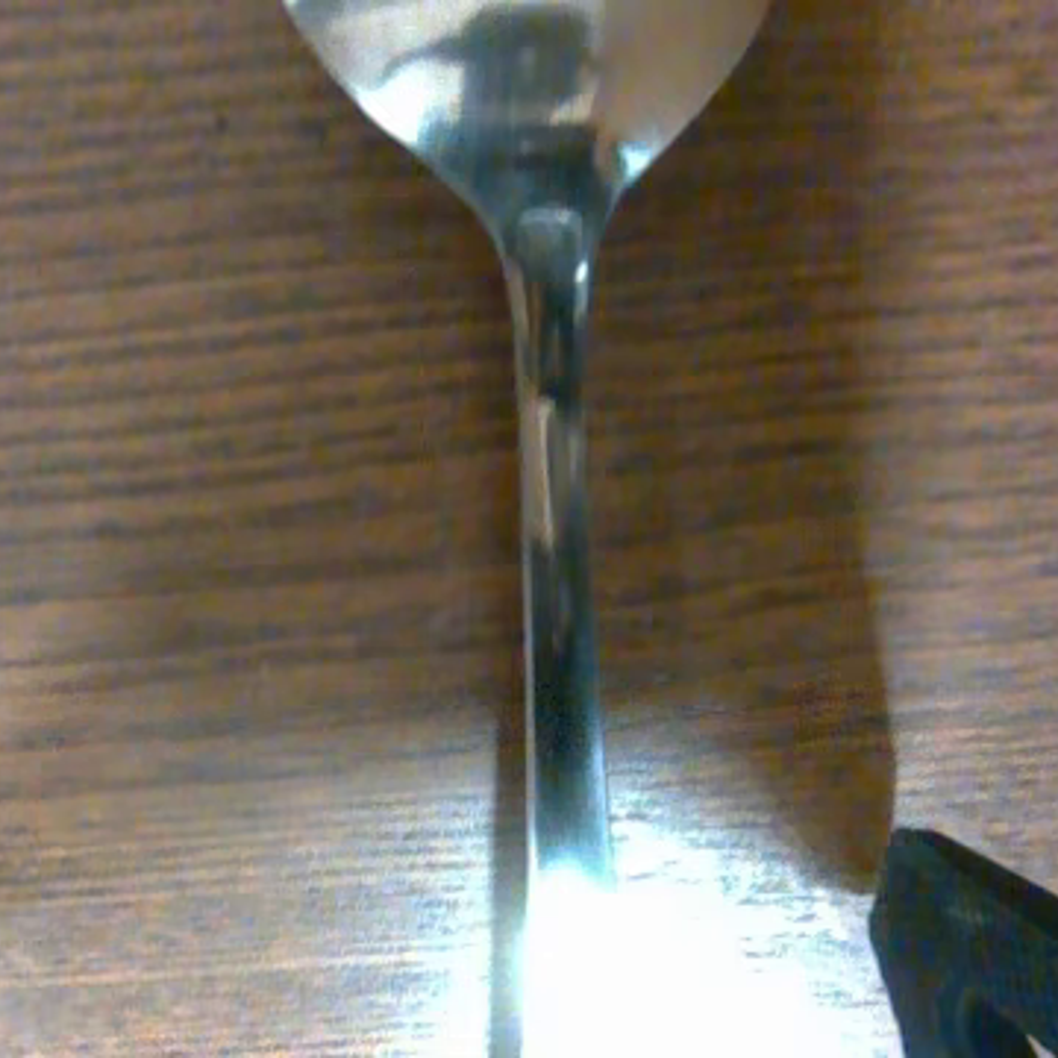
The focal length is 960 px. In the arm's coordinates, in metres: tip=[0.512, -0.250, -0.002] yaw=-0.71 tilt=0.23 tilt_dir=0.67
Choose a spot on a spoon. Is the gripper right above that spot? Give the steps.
Spoon: at (539, 92)
Where the gripper would land: (405, 856)
Gap right in the picture ≈ 0.010 m
Gap up in the picture ≈ 0.071 m
Picture right, in the arm's axes = (cos(yaw), sin(yaw)) = (cos(-0.71), sin(-0.71)) = (0.758, -0.652)
Picture up, in the arm's axes = (-sin(yaw), cos(yaw)) = (0.652, 0.758)
Move = gap right × picture right + gap up × picture up = 0.010 × (0.758, -0.652) + 0.071 × (0.652, 0.758) = (0.054, 0.047) m
Target = tip + move = (0.512, -0.250) + (0.054, 0.047) = (0.566, -0.203) m
Distance to move = √(0.054² + 0.047²) = 0.072 m
Lined up (within 0.02 m)? 0.072 ≥ 0.02, so no
